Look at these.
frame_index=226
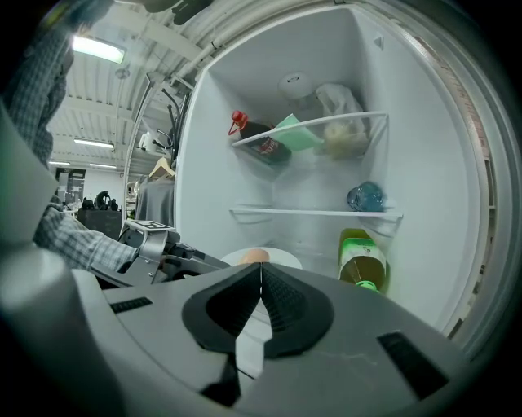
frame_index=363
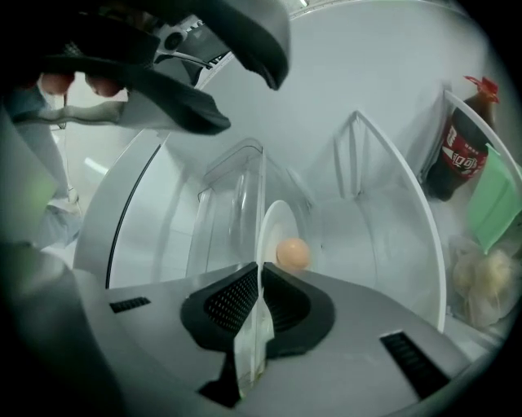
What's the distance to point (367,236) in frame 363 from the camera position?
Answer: 280 mm or so.
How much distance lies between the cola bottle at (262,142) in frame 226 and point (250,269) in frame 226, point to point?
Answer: Approximately 364 mm.
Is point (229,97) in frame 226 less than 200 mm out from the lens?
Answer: No.
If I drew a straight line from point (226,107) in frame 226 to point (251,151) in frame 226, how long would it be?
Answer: I'd say 167 mm.
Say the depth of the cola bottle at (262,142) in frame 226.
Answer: Roughly 357 mm.
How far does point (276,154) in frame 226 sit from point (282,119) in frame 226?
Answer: Around 185 mm, point to point.
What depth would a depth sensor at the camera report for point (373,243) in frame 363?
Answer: I'd say 261 mm.
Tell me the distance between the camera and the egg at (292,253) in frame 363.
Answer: It's roughly 136 mm from the lens.
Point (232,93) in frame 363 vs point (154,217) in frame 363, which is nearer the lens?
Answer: I'd say point (232,93) in frame 363.
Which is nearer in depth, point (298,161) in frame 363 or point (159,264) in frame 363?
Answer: Point (159,264) in frame 363 is closest.
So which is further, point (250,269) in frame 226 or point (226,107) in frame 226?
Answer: The more distant is point (226,107) in frame 226.
